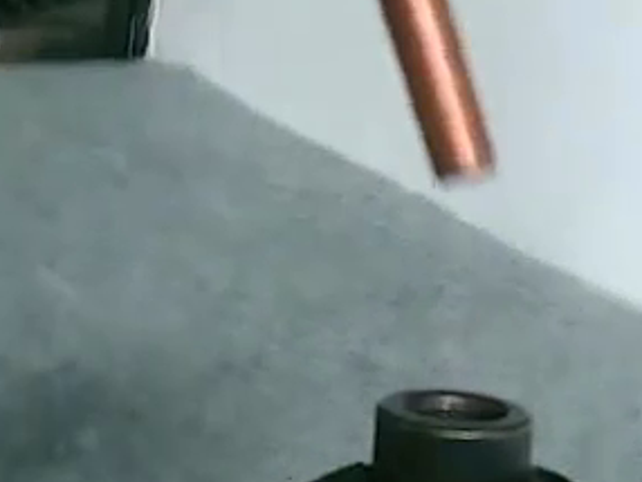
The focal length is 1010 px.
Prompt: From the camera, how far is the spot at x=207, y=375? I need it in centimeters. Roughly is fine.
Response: approximately 40 cm

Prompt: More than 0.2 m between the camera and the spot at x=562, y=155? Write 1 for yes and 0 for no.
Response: 1

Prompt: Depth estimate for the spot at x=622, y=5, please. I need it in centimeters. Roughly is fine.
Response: approximately 49 cm

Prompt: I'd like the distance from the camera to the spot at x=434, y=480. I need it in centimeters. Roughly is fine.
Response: approximately 12 cm

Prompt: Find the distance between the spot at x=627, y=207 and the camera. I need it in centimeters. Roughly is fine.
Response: approximately 51 cm

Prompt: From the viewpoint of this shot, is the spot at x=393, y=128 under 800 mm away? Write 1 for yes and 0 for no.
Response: 1

